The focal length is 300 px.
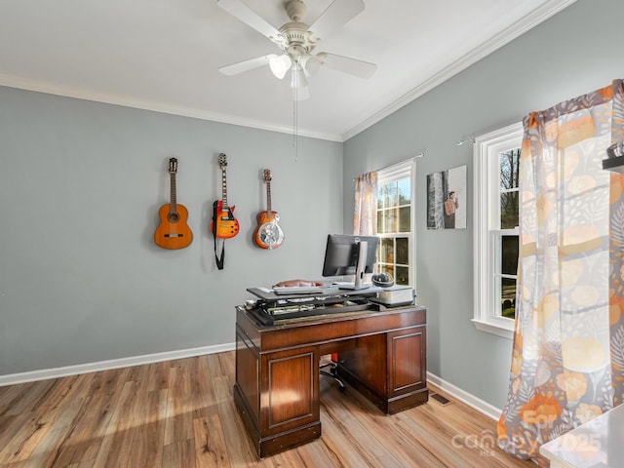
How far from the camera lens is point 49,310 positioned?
2.90m

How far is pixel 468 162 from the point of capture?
2.40 metres

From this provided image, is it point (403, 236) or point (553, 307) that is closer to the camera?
point (553, 307)

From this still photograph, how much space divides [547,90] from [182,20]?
7.91ft

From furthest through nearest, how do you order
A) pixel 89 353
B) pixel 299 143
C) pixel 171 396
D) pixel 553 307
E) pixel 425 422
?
pixel 299 143 → pixel 89 353 → pixel 171 396 → pixel 425 422 → pixel 553 307

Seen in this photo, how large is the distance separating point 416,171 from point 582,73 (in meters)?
1.37

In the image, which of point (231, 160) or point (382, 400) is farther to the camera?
point (231, 160)

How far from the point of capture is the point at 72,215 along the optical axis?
2984mm

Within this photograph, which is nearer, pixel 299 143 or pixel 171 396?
pixel 171 396

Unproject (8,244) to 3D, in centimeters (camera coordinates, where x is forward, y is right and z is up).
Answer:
(278, -280, -9)

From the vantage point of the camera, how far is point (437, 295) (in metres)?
2.70

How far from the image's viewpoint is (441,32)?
218 centimetres

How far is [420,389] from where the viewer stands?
7.76 feet

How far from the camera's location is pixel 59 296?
2.93m

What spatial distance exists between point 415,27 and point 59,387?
4.16 meters

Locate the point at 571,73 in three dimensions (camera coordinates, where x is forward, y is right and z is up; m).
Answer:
(1.75, 1.51, 0.93)

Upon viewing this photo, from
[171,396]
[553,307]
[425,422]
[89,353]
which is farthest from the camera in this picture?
[89,353]

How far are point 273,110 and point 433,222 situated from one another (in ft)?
7.03

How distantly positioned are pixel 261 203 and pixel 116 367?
2.34 m

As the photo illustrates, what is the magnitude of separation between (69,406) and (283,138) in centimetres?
341

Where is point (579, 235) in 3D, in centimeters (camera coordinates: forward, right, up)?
(167, 148, -1)

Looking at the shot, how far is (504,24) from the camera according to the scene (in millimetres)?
2033

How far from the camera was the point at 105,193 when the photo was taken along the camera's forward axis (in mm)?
3104
